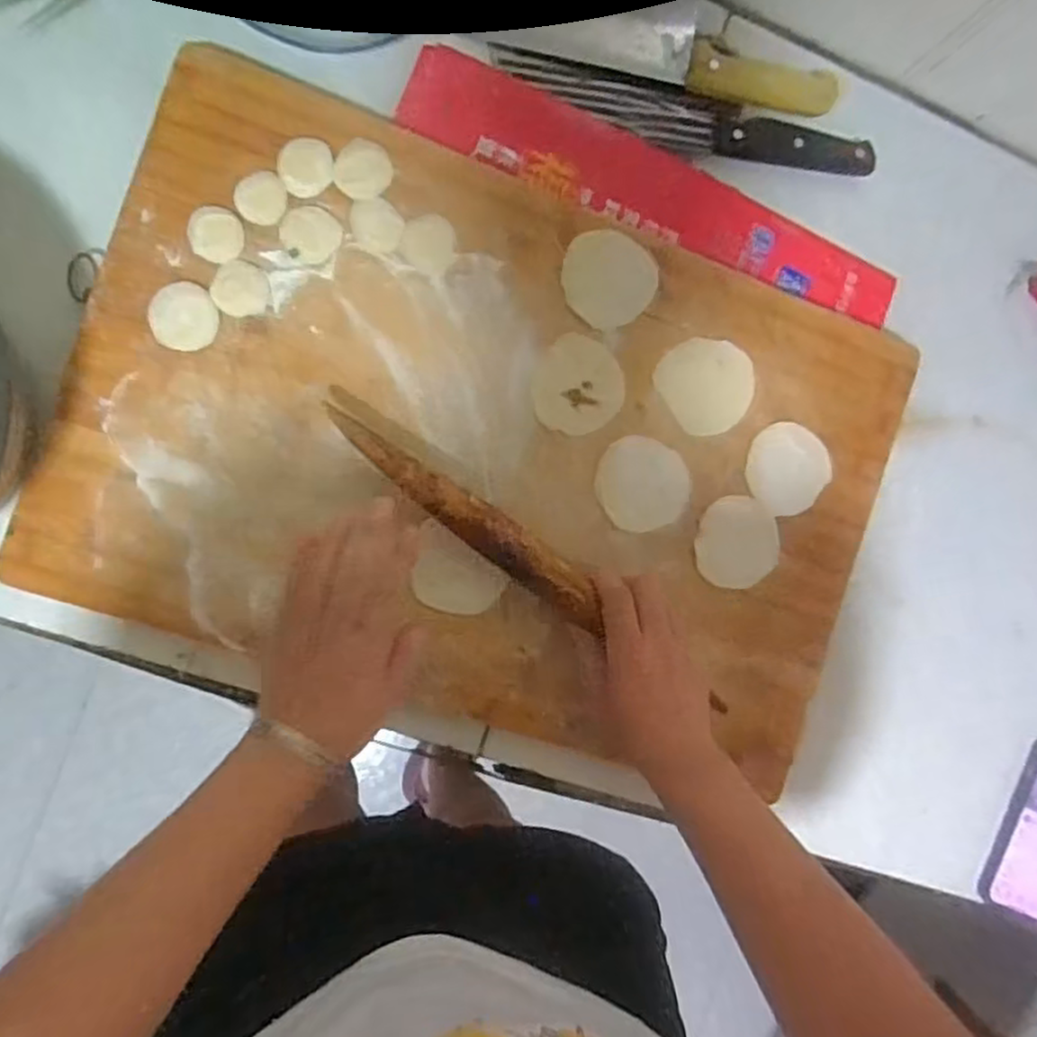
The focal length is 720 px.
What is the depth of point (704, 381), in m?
0.52
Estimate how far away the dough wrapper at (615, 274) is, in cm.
50.9
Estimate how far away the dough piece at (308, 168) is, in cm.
46.9
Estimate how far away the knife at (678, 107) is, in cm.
54.0
